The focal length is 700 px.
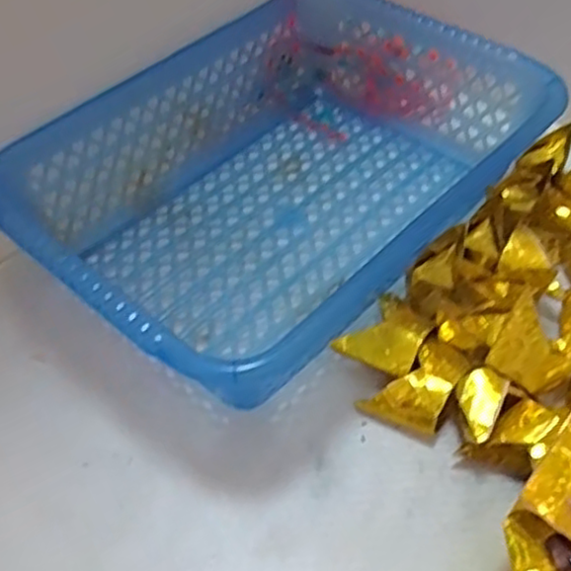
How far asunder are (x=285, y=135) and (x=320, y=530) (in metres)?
0.308

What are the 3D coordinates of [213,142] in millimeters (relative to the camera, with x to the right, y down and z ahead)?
(-54, -108, 525)

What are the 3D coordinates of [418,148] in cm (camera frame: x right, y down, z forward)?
(10.2, -10.5, 53.5)

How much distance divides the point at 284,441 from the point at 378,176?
0.723 ft

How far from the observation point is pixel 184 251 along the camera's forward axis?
471 millimetres

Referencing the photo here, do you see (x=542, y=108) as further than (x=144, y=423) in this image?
Yes

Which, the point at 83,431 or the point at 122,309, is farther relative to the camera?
the point at 83,431

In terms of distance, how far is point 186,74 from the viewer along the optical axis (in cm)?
48.9

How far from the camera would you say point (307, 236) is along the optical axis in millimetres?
480

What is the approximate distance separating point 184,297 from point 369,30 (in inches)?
10.28

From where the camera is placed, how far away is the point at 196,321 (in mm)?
432

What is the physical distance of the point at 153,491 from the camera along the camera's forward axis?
36.8cm

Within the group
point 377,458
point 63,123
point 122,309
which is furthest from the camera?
point 63,123

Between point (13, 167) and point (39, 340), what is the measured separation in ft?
0.348

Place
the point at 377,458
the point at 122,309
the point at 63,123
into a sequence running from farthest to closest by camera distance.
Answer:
the point at 63,123 > the point at 377,458 > the point at 122,309

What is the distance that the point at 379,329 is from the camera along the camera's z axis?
1.315ft

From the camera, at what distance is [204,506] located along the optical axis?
0.365 metres

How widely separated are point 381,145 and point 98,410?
0.948ft

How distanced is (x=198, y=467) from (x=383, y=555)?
10.5 cm

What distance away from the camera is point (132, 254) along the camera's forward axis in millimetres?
471

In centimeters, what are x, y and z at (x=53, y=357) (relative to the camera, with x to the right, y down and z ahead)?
(-13.8, 4.2, 42.0)

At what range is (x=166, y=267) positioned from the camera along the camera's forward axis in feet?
1.515
